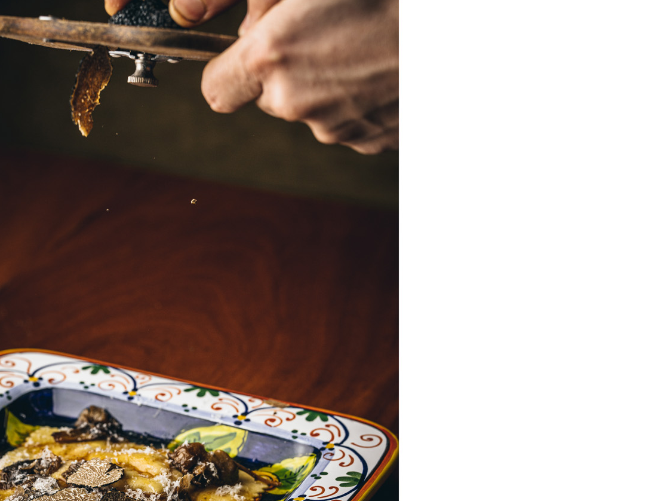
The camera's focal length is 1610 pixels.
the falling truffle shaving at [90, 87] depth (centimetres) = 88
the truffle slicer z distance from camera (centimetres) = 82
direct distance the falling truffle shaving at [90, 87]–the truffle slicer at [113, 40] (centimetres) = 6
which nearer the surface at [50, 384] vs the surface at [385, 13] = surface at [385, 13]
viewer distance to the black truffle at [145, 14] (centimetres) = 85
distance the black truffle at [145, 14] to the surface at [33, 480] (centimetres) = 27
